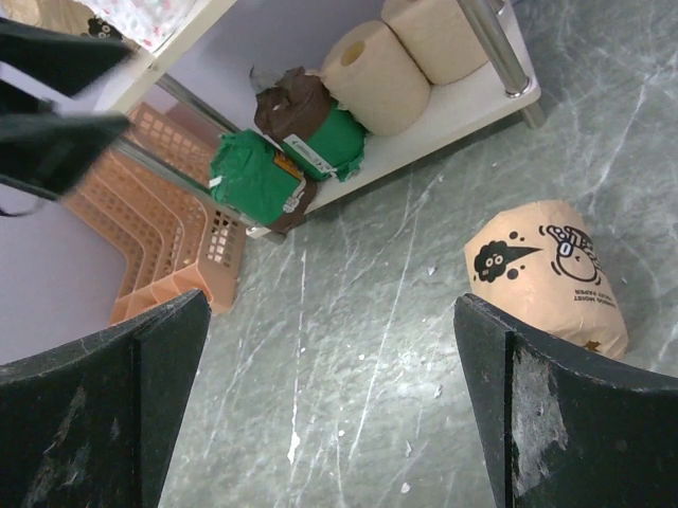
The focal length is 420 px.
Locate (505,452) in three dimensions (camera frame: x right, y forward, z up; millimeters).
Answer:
(41, 106, -52)

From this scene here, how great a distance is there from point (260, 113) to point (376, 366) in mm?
381

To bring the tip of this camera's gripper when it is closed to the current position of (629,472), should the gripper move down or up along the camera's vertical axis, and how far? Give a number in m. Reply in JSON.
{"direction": "down", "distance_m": 0.018}

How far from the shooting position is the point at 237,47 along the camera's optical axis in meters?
0.72

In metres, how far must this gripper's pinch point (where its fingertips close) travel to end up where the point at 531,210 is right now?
0.28

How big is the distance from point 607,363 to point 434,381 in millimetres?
397

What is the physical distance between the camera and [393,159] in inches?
22.24

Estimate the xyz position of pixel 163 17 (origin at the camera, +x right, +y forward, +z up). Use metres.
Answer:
(-0.188, 0.422, 0.239)

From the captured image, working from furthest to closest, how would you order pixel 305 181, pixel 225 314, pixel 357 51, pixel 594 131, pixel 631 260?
pixel 225 314 → pixel 305 181 → pixel 357 51 → pixel 594 131 → pixel 631 260

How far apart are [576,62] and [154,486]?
61.2 centimetres

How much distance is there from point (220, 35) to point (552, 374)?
2.550 feet

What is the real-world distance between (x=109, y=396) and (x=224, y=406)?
650 millimetres

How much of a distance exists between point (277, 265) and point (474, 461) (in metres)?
0.46

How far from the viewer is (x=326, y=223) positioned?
2.313 feet

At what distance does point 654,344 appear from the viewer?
348 mm

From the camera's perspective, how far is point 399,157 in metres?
0.56

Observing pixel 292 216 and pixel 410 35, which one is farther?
pixel 292 216

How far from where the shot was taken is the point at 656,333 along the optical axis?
350 mm

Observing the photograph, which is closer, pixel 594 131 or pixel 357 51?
pixel 594 131

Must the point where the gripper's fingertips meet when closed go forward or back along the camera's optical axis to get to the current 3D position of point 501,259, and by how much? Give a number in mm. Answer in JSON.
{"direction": "forward", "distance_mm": 213}

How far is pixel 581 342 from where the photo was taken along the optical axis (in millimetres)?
321

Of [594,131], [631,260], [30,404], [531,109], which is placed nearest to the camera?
[30,404]

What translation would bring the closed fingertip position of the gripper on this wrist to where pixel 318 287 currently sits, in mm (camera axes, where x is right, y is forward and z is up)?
(-41, 501, -40)

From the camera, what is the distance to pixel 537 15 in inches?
23.45

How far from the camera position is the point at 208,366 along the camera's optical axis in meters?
0.75

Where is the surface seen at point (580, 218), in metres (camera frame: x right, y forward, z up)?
(0.210, 0.372, 0.029)

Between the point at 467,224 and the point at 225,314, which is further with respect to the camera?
the point at 225,314
